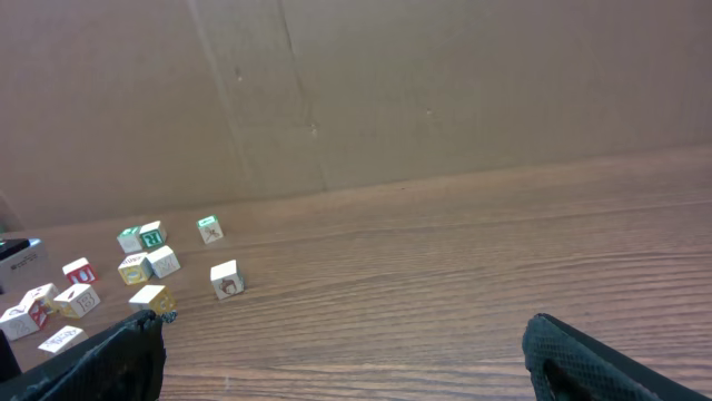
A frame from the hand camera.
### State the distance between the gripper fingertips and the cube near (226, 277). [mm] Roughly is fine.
~358 millimeters

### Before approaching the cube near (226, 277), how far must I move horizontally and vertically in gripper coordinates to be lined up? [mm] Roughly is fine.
148 millimeters left / 185 millimeters down

